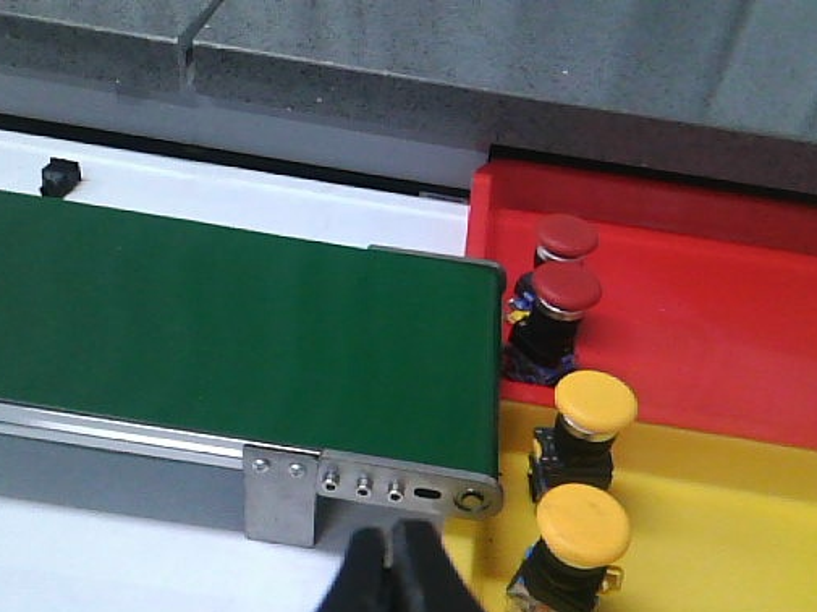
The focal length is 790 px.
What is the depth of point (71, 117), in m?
0.621
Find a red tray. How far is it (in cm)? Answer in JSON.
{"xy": [751, 314], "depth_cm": 54.7}
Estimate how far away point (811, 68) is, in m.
0.635
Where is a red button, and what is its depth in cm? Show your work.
Position in the image: (567, 235)
Endpoints: (537, 236), (597, 236)
Size in the image = 597 - 537 = 60 px
Physical size: about 3.5 cm
Distance = focal length * physical size / size in the image = 790 * 3.5 / 60 = 46.1 cm
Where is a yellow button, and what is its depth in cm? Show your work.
Position in the image: (584, 527)
Endpoints: (539, 526), (628, 526)
Size in the image = 628 - 539 = 89 px
Physical size: about 3.6 cm
Distance = focal length * physical size / size in the image = 790 * 3.6 / 89 = 32.0 cm
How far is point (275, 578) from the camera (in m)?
0.375
